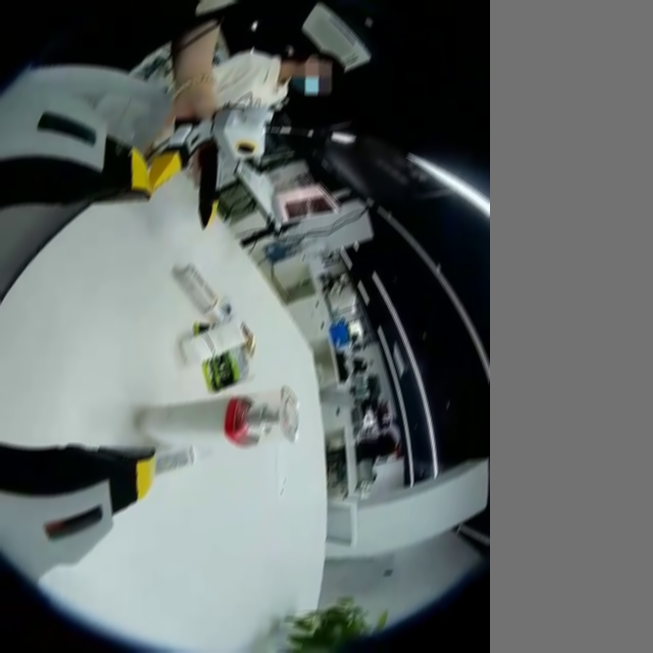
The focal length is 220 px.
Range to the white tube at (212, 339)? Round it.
0.34 m
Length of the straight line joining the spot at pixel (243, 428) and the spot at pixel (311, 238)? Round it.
4.44 m
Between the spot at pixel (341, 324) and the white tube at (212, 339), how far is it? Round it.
2.80 m
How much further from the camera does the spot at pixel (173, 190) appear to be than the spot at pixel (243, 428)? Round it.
0.27 m
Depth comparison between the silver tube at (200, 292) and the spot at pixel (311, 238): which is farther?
the spot at pixel (311, 238)
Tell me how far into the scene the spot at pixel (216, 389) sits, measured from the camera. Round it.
0.34 m
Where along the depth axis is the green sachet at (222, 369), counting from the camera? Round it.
0.38 m
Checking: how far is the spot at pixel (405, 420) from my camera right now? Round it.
4.19 m
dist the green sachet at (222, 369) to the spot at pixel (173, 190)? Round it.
0.42 m
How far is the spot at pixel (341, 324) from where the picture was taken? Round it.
2.77 m
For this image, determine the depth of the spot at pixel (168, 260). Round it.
0.35 m
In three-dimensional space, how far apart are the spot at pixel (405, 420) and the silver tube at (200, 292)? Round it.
6.46 m
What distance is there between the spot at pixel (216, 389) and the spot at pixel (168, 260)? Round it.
0.23 m
